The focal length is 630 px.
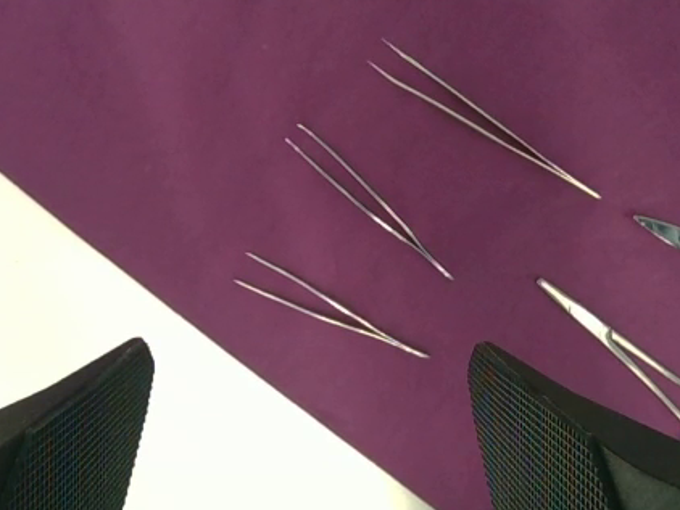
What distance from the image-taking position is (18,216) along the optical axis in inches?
12.13

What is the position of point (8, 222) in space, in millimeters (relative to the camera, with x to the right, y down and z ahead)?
(-167, -16, 309)

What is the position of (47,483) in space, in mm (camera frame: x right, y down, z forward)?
(-42, 33, 88)

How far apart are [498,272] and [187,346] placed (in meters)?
0.159

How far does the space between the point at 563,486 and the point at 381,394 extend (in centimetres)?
22.9

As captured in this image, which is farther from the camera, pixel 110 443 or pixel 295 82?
pixel 295 82

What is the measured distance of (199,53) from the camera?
0.284m

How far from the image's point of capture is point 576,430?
92mm

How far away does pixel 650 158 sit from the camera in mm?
285

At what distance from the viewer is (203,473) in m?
0.337

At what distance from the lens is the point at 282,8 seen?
0.277 metres

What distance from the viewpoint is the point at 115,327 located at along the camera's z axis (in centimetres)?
31.9

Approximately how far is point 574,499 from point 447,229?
214 millimetres

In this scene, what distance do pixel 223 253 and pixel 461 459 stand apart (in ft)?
0.530

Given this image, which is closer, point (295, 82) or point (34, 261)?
point (295, 82)

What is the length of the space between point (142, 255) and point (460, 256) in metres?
0.155

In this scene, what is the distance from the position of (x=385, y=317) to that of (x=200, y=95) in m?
0.137

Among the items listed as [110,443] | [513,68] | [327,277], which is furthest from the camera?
[327,277]

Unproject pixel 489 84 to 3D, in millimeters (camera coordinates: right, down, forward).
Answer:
(65, -75, 281)

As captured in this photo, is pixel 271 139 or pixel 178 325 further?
pixel 178 325

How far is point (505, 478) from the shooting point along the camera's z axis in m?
0.119

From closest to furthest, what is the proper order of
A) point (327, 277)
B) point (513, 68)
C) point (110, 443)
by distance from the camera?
point (110, 443)
point (513, 68)
point (327, 277)

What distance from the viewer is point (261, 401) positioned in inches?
12.77
